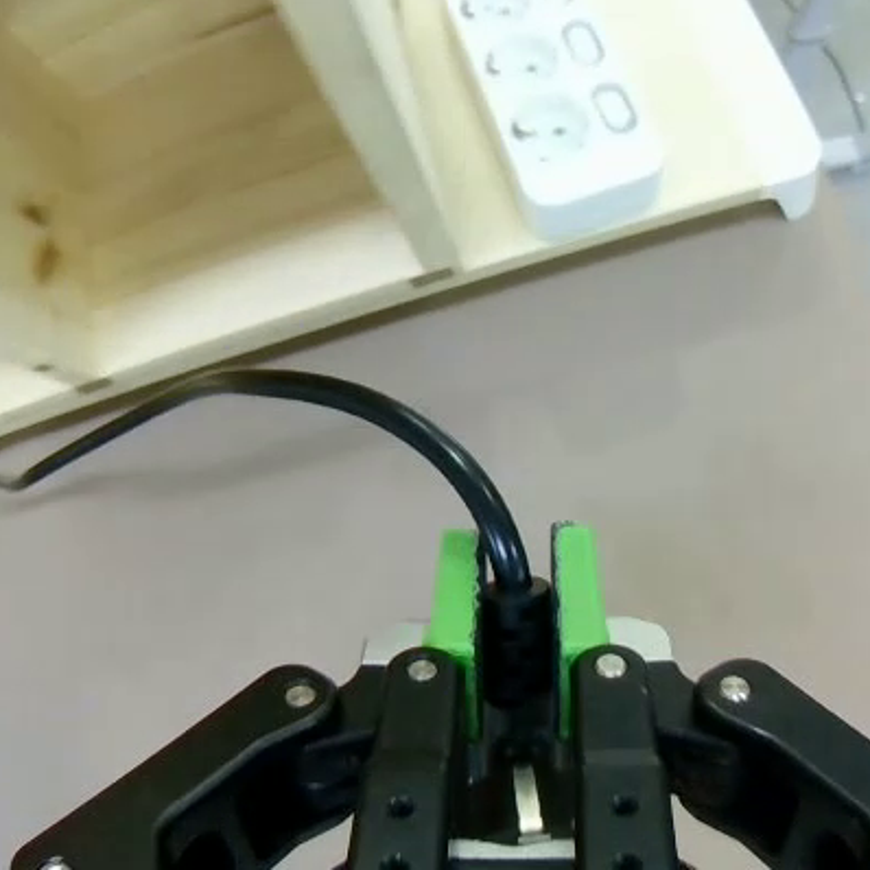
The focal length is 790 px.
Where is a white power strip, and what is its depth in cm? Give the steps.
Pixel: (556, 92)
Edges: (481, 97), (604, 50)
Span in the image = √((604 − 481)² + (97 − 50)²) = 132 px
Actual span ≈ 6.6 cm
Depth = focal length × actual span / span in the image = 790 × 6.6 / 132 = 39.5 cm
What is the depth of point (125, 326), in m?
0.381
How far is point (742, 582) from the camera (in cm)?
38.6
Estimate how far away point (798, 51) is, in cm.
96.8
